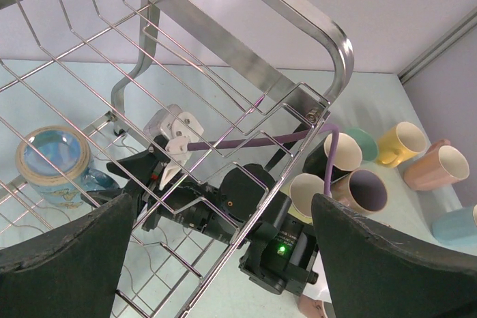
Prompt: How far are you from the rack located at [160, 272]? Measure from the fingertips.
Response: It measures 0.395 meters.

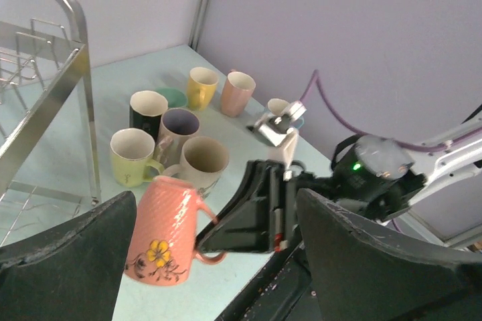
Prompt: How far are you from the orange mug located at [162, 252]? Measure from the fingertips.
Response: It measures 0.170 meters.

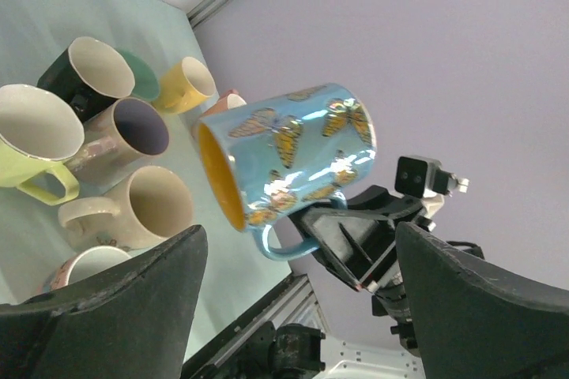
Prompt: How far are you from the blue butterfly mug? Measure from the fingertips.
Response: It measures 0.087 meters.

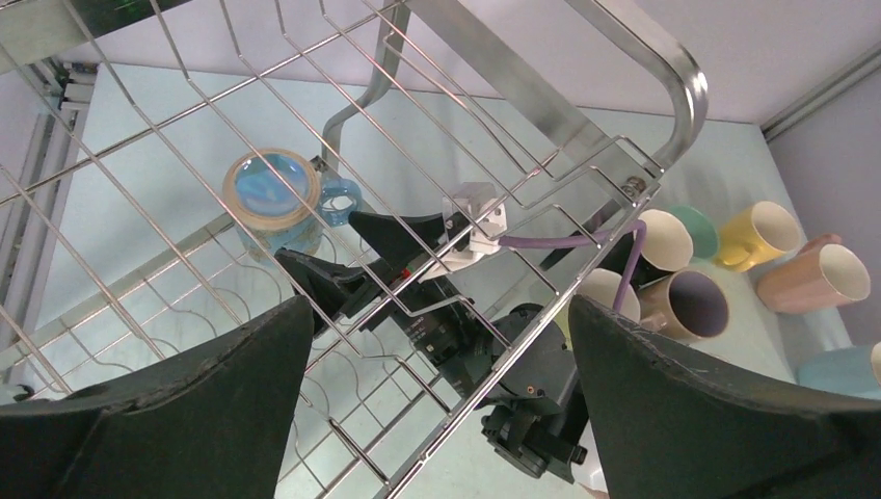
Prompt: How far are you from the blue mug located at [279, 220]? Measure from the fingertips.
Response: It measures 0.285 meters.

